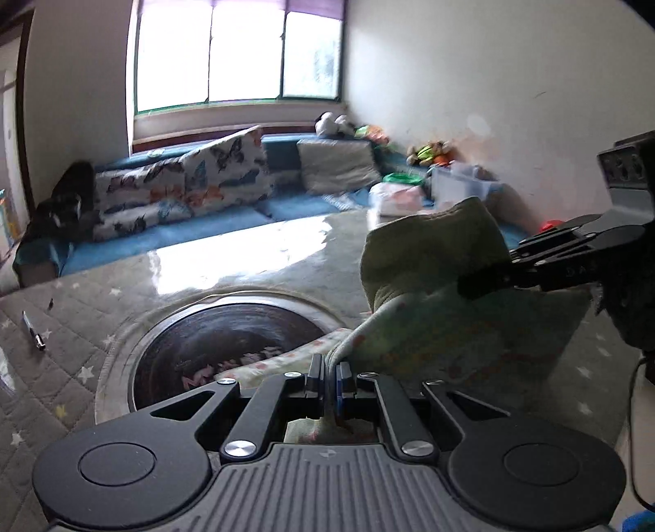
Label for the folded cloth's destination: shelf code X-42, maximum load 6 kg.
Is the camera more than 0.7 m away from the spot at pixel <509, 194>? Answer yes or no.
yes

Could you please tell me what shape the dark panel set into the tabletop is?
The dark panel is round.

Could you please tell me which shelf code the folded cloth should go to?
Shelf code X-42.

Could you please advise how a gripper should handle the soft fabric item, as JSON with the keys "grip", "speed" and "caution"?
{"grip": "pinch a fold or edge gently but firmly", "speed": "slow and smooth", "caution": "avoid pulling hard or snagging the fabric"}

How far off is the spot at pixel <563, 368> from whoever took this picture in m? A rough figure will do. Leave out the unit.
0.3

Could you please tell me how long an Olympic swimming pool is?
An Olympic swimming pool is 50 metres long.

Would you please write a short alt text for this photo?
A robot gripper works with a soft patterned cloth at a table, with a cushioned blue sofa beneath a bright window behind it.

Which of the two, the spot at pixel <196, 210> or the spot at pixel <215, 63>, is further from the camera?
spot at pixel <215, 63>

When you look at this photo, can you tell me which of the two, the spot at pixel <442, 327> or the spot at pixel <362, 108>, is positioned farther away from the camera that took it?
spot at pixel <362, 108>

